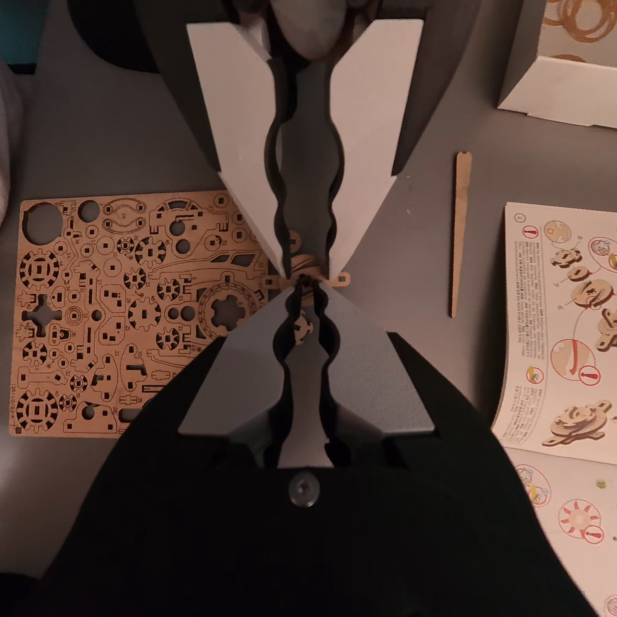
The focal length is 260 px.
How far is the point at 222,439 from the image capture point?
0.063 m

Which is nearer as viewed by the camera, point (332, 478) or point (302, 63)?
point (332, 478)

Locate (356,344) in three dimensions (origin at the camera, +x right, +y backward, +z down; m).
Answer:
(0.017, -0.092, 0.013)

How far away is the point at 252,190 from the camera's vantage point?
10.8 cm

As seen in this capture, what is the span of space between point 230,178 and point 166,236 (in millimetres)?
97

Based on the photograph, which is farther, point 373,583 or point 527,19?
point 527,19

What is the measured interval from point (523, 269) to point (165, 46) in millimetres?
194

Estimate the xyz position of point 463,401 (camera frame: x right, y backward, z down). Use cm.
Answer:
(4.3, -7.1, 2.6)

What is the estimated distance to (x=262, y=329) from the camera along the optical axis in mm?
99

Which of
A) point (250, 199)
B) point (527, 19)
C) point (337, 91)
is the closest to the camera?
point (337, 91)

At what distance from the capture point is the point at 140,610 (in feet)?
0.122

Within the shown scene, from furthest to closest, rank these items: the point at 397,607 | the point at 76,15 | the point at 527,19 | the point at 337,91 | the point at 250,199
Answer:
1. the point at 76,15
2. the point at 527,19
3. the point at 250,199
4. the point at 337,91
5. the point at 397,607

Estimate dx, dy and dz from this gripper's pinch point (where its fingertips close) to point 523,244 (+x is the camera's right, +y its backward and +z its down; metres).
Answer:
(0.131, -0.003, -0.025)

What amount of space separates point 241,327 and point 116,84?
0.221m

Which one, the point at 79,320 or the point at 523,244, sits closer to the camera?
the point at 523,244

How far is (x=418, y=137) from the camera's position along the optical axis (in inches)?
3.55

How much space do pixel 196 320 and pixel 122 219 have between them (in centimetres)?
8.9

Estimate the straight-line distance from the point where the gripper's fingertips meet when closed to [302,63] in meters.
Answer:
0.152

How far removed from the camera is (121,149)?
185 mm

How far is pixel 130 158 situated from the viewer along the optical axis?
0.184m

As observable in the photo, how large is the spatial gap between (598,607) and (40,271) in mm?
404

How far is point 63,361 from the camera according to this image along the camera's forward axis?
17.8 centimetres

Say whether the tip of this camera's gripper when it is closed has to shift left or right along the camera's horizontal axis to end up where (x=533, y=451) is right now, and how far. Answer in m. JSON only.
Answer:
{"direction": "right", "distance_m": 0.134}

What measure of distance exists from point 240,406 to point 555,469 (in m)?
0.193

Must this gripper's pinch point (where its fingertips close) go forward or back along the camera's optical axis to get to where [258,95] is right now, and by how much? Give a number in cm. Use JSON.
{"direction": "back", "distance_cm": 6.7}

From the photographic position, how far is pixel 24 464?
17.8cm

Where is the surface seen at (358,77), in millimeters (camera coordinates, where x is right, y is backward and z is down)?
(16, -80, -72)
